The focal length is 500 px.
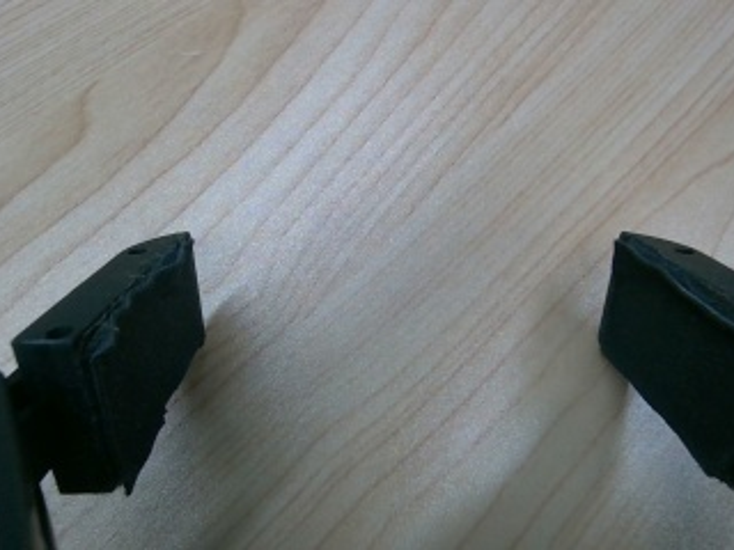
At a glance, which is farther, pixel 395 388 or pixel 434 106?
pixel 434 106

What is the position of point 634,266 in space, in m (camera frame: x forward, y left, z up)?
(0.085, -0.046, 0.001)

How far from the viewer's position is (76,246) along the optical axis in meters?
0.111

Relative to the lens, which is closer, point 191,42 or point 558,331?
point 558,331

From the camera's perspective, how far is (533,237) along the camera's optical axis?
0.113 m

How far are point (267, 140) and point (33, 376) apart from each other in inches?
3.08

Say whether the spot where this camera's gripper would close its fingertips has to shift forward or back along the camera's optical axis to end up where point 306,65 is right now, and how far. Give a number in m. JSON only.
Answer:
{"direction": "forward", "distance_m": 0.021}

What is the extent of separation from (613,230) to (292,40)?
0.317 feet

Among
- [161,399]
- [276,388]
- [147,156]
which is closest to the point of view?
[161,399]

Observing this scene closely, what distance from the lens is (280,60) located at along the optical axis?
13.3 cm

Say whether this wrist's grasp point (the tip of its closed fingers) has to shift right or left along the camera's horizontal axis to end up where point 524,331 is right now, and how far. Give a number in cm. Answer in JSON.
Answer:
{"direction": "right", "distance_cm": 2.3}

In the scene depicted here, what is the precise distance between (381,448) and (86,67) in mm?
124

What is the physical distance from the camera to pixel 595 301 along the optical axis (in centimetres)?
10.7

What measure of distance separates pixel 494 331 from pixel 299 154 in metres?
0.062

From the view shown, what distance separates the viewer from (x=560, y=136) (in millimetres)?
124

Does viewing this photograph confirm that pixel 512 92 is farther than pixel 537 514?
Yes

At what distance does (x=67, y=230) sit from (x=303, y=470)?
0.249ft

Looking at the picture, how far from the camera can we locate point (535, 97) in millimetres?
129

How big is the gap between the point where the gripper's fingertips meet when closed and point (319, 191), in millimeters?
31

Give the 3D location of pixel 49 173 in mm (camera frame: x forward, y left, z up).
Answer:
(119, 76, 24)

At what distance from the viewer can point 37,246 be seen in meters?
0.111

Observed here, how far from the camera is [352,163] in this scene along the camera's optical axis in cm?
12.0

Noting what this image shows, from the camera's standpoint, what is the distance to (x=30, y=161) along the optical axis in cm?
12.0

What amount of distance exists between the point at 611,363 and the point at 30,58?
163mm

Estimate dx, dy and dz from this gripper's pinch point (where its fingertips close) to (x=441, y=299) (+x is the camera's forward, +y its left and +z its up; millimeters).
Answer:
(-5, -6, -3)

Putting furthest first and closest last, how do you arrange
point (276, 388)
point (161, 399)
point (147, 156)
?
point (147, 156) → point (276, 388) → point (161, 399)

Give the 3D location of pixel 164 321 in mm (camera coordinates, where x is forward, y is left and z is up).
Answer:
(80, 33, -8)
